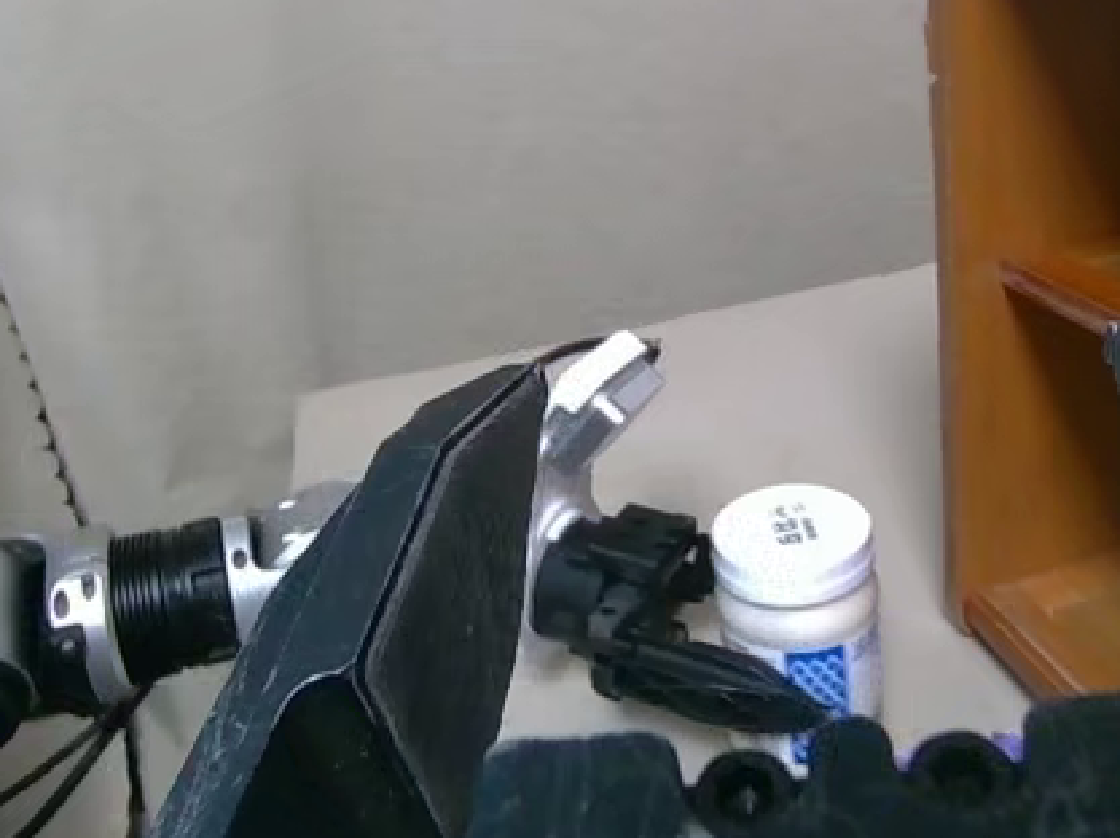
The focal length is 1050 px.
teleop here, will the white bottle fit between the pads at 4 in open? Return a boolean.
true
Please tell me the depth of the white bottle as seen from the camera.
14.1 in
